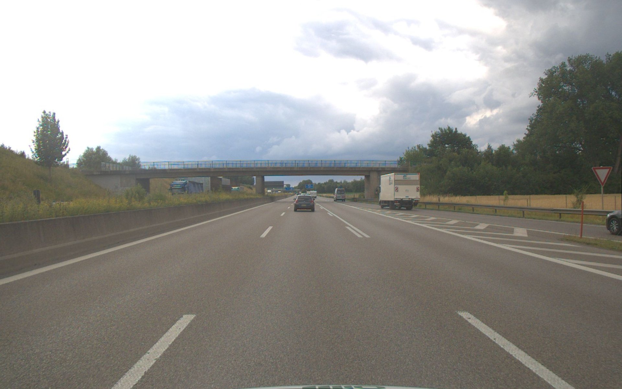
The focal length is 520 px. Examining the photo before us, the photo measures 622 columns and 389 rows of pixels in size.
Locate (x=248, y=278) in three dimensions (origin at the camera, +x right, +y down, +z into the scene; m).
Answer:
(-1.22, 1.51, 9.50)

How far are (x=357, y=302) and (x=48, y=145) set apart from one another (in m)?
77.2

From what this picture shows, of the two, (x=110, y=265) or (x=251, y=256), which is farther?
(x=251, y=256)

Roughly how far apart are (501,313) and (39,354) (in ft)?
17.5

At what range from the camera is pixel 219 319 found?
253 inches

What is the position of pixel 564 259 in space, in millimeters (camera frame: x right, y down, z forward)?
(5830, 1536, 12299)

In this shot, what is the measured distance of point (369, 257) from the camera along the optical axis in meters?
12.6

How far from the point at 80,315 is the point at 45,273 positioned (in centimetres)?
407

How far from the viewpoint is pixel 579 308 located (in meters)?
7.10

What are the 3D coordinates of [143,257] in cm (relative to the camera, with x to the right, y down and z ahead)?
(-421, 153, 1275)

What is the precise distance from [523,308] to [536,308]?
185 mm

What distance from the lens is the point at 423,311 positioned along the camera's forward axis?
6.87 meters

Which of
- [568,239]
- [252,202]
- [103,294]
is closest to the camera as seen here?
[103,294]

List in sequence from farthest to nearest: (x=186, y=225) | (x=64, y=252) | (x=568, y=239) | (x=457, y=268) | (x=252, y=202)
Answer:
1. (x=252, y=202)
2. (x=186, y=225)
3. (x=568, y=239)
4. (x=64, y=252)
5. (x=457, y=268)

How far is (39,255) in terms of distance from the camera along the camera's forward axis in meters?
11.2

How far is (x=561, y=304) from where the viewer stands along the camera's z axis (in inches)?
289

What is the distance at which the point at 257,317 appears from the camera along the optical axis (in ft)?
21.4

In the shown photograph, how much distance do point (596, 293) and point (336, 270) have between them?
4.55 metres

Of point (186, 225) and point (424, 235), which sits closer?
point (424, 235)

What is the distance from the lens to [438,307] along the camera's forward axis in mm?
7048

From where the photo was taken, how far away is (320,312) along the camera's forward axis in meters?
6.81

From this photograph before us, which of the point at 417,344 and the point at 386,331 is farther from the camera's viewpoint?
the point at 386,331

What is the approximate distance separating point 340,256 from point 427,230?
10080 millimetres
